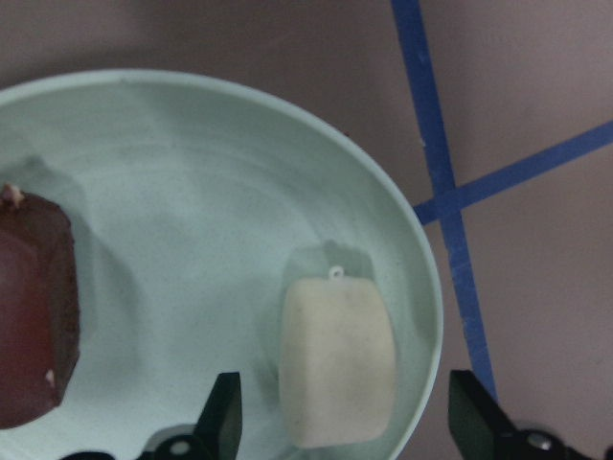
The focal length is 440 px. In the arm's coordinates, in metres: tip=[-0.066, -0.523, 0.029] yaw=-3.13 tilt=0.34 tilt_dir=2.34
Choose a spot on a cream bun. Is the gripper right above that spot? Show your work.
Cream bun: at (336, 362)
Going straight down, the gripper lands at: (343, 390)
Gap right in the image ≈ -0.005 m
Gap up in the image ≈ 0.018 m
Image right, in the arm's axes = (cos(yaw), sin(yaw)) = (cos(-3.13), sin(-3.13)) = (-1.000, -0.012)
Image up, in the arm's axes = (-sin(yaw), cos(yaw)) = (0.012, -1.000)
Move = gap right × image right + gap up × image up = -0.005 × (-1.000, -0.012) + 0.018 × (0.012, -1.000) = (0.005, -0.018) m
Target = tip + move = (-0.066, -0.523) + (0.005, -0.018) = (-0.061, -0.541) m
Distance to move = √(0.005² + (-0.018)²) = 0.019 m
Lined up (within 0.02 m)? 0.019 < 0.02, so yes
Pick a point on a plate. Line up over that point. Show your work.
Plate: at (192, 172)
Going straight down, the gripper lands at: (343, 390)
Gap right in the image ≈ -0.046 m
Gap up in the image ≈ 0.079 m
Image right, in the arm's axes = (cos(yaw), sin(yaw)) = (cos(-3.13), sin(-3.13)) = (-1.000, -0.012)
Image up, in the arm's axes = (-sin(yaw), cos(yaw)) = (0.012, -1.000)
Move = gap right × image right + gap up × image up = -0.046 × (-1.000, -0.012) + 0.079 × (0.012, -1.000) = (0.047, -0.078) m
Target = tip + move = (-0.066, -0.523) + (0.047, -0.078) = (-0.019, -0.601) m
Distance to move = √(0.047² + (-0.078)²) = 0.091 m
Lined up already (within 0.02 m)? 0.091 ≥ 0.02, so no
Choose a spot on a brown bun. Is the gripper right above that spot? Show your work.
Brown bun: at (34, 308)
Going straight down, the gripper lands at: (343, 390)
Gap right in the image ≈ -0.088 m
Gap up in the image ≈ 0.052 m
Image right, in the arm's axes = (cos(yaw), sin(yaw)) = (cos(-3.13), sin(-3.13)) = (-1.000, -0.012)
Image up, in the arm's axes = (-sin(yaw), cos(yaw)) = (0.012, -1.000)
Move = gap right × image right + gap up × image up = -0.088 × (-1.000, -0.012) + 0.052 × (0.012, -1.000) = (0.089, -0.051) m
Target = tip + move = (-0.066, -0.523) + (0.089, -0.051) = (0.023, -0.574) m
Distance to move = √(0.089² + (-0.051)²) = 0.103 m
Lined up (within 0.02 m)? 0.103 ≥ 0.02, so no
